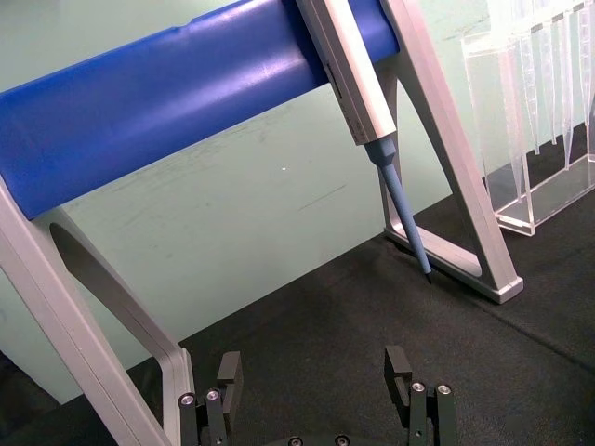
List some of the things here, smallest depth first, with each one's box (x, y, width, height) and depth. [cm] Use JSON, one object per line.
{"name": "clear plastic pipette", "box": [488, 0, 36, 203], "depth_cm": 30.5}
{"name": "clear plastic pipette", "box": [511, 0, 28, 153], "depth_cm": 33.9}
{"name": "clear plastic pipette", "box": [559, 8, 15, 162], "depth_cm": 34.0}
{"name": "clear acrylic rack", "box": [462, 0, 133, 235], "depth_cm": 34.8}
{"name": "clear plastic pipette", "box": [535, 0, 23, 145], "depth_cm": 39.5}

